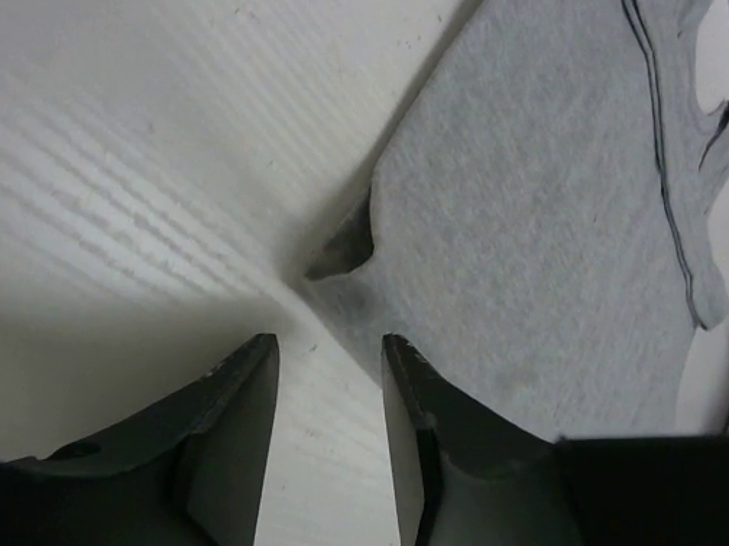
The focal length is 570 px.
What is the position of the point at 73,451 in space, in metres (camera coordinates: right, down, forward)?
(-0.039, 0.024, 0.072)

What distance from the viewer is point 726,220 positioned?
498 mm

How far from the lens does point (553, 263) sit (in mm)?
270

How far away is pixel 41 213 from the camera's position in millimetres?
108

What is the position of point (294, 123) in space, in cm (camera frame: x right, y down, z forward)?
(-1.9, -4.0, 15.0)

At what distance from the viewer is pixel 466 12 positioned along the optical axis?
0.649 ft

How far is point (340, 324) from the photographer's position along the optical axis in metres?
0.172

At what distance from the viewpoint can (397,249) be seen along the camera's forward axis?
0.186 m

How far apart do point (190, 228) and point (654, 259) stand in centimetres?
33.6

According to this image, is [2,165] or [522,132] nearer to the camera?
[2,165]

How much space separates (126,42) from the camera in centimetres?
11.5

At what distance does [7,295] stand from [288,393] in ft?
0.257

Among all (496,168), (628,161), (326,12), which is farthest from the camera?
(628,161)

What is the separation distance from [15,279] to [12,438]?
3.2cm

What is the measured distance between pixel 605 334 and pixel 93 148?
0.297 meters

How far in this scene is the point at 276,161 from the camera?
0.147 metres

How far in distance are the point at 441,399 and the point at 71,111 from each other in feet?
0.296

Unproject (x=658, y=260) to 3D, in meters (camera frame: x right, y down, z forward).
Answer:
(0.196, -0.008, 0.381)

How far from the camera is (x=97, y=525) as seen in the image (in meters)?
0.050

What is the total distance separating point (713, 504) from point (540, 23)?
23.6cm

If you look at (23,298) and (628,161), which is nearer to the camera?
(23,298)

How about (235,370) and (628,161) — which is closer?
(235,370)

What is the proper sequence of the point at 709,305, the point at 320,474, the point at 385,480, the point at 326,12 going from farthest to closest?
the point at 709,305, the point at 385,480, the point at 320,474, the point at 326,12
